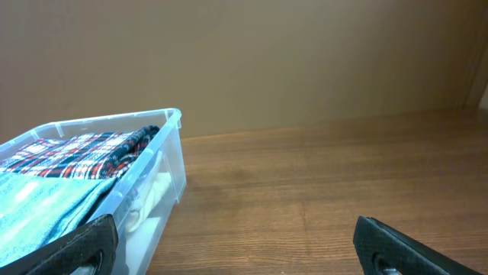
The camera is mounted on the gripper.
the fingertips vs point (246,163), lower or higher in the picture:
lower
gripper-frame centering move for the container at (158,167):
4.4 inches left, then 4.0 inches down
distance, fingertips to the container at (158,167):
10.1 inches
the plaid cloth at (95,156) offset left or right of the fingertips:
7.5 inches left
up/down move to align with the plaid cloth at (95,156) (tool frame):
3.3 inches down
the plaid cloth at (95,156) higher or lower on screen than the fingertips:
higher
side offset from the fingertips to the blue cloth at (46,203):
7.2 inches left
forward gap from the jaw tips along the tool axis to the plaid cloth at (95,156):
8.1 inches
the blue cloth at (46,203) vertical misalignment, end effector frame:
3.2 inches down
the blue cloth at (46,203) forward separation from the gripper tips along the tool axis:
4.3 inches
